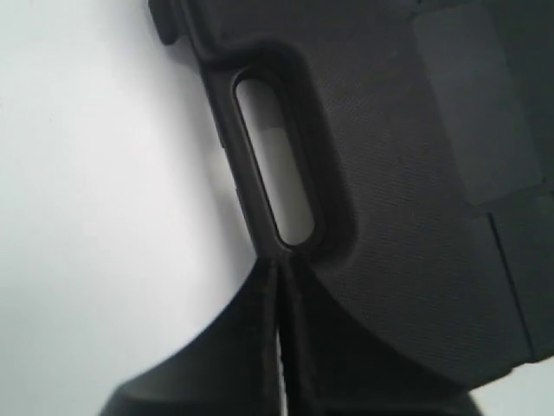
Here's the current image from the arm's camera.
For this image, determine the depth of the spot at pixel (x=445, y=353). about 205 millimeters
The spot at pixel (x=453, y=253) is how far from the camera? about 205 millimeters
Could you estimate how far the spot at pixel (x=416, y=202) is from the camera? about 203 millimeters
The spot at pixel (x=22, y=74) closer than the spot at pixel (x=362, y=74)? no
